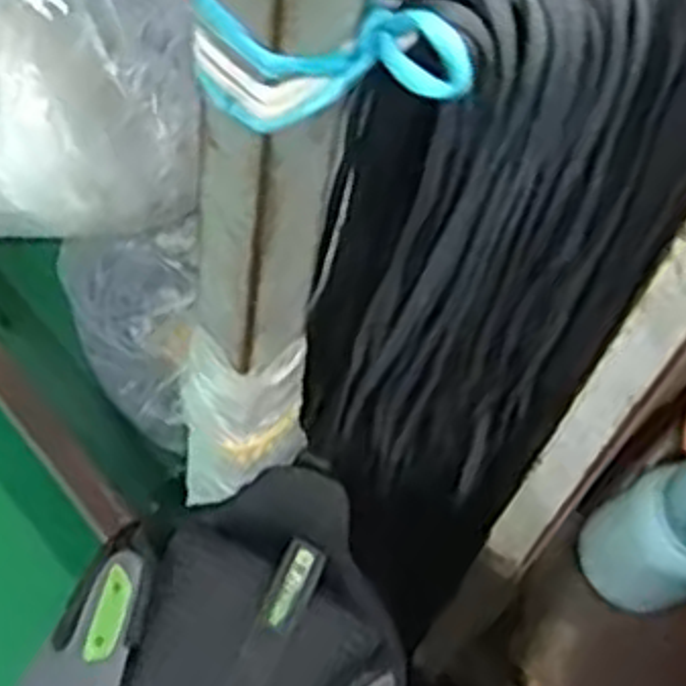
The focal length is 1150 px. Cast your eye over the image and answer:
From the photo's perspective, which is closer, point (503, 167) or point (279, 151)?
point (279, 151)

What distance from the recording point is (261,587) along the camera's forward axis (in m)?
0.469

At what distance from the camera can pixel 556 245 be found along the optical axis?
1.533ft

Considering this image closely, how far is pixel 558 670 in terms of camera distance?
0.886 m

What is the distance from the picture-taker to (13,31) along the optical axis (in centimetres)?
86.5

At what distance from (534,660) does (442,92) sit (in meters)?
0.690

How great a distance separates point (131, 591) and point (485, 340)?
0.190 meters

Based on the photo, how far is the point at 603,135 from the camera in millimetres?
401

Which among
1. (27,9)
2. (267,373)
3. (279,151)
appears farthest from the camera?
(27,9)

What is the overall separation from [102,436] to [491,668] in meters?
0.383

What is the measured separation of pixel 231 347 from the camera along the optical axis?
41.0 cm

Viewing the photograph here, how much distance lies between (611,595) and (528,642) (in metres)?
0.070

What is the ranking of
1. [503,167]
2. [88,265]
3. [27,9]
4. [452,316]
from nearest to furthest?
1. [503,167]
2. [452,316]
3. [27,9]
4. [88,265]

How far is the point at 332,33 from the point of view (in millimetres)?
283

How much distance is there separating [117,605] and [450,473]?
249 millimetres

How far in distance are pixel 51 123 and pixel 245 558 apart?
486 millimetres

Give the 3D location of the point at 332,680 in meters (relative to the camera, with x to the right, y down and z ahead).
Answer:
(-0.005, 0.129, 0.465)

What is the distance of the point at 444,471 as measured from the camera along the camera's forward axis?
64.8 centimetres

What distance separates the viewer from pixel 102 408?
1052 mm

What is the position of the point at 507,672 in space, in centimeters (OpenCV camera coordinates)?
(11.7, 23.8, 89.5)

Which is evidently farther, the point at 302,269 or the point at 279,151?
the point at 302,269

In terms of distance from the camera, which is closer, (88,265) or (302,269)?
(302,269)

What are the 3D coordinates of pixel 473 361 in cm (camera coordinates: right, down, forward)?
(5.8, 0.7, 54.0)
